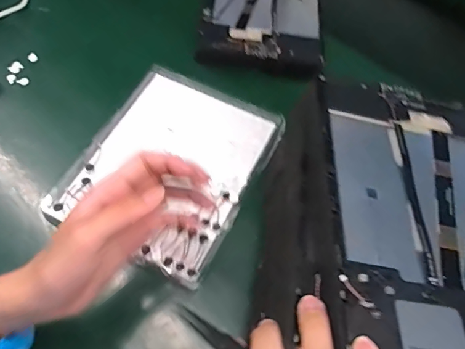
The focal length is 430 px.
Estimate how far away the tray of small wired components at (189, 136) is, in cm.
44.1
